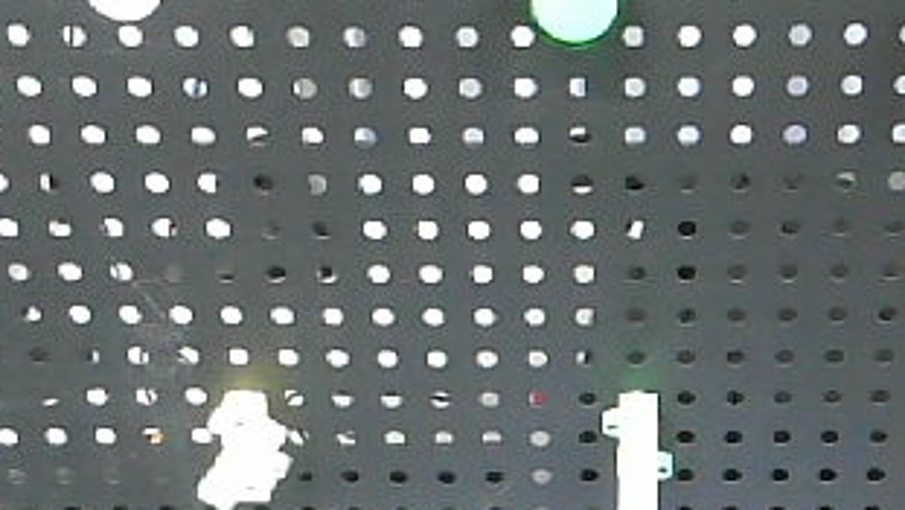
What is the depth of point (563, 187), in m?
0.430
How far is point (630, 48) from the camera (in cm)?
41.1
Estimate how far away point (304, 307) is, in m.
0.448
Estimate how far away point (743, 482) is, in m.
0.478
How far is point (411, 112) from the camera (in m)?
0.416
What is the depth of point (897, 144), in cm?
42.1
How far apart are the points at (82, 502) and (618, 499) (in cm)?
18.2
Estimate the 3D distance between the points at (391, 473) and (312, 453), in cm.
2.7
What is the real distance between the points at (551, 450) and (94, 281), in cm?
15.4
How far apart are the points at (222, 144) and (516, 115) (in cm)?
8.7
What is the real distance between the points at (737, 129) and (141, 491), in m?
0.240
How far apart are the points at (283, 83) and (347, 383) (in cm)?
10.5
